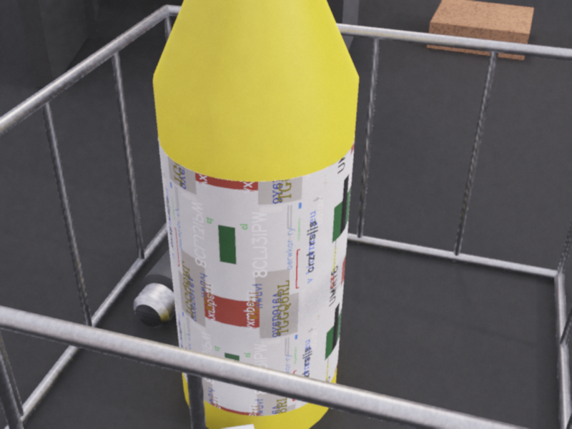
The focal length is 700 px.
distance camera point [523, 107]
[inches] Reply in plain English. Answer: The distance from the camera to point [523, 107] comes out to 19.9 in.
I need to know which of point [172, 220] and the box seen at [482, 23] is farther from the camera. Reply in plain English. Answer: Out of point [172, 220] and the box seen at [482, 23], the one further from the camera is the box seen at [482, 23].
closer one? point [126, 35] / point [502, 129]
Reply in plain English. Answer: In this photo, of point [126, 35] and point [502, 129], the one closer to the camera is point [126, 35].
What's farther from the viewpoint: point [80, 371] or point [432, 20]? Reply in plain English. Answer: Of the pair point [80, 371] and point [432, 20], the one farther out is point [432, 20].
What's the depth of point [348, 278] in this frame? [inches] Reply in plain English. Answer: In camera coordinates, point [348, 278] has a depth of 13.4 in.
